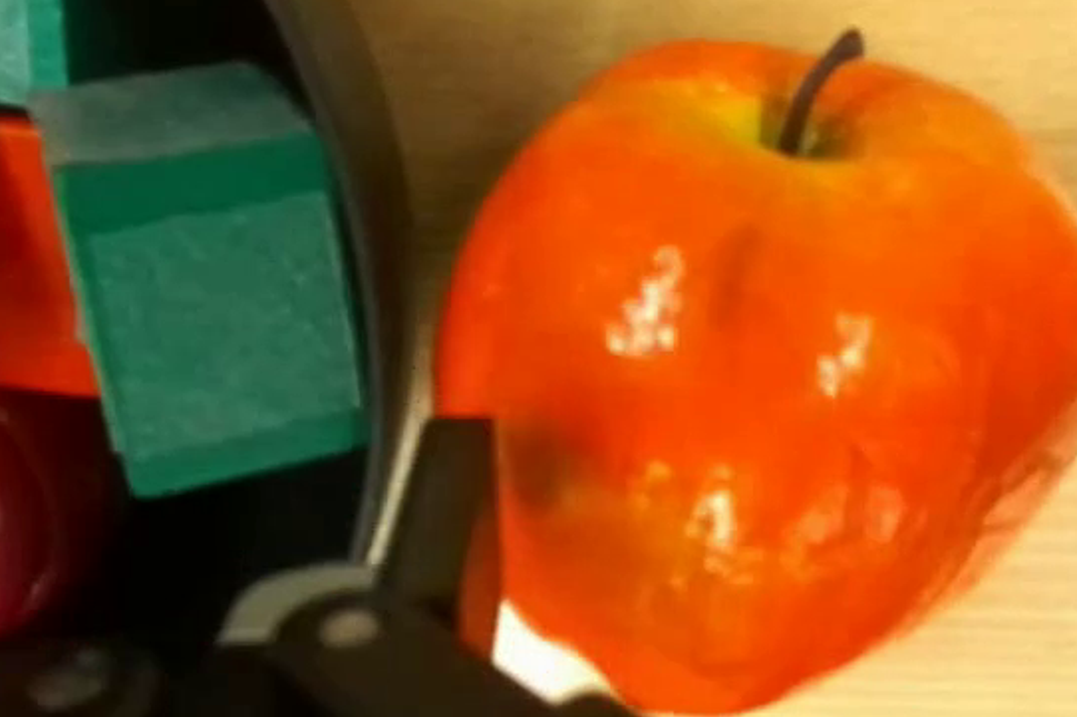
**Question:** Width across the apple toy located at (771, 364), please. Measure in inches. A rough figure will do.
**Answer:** 3 in.

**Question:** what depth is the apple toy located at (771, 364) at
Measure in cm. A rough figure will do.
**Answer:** 17 cm.

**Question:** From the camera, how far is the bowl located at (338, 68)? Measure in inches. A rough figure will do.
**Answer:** 7 in.

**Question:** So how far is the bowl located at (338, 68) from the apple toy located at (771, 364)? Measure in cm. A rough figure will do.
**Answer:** 7 cm.

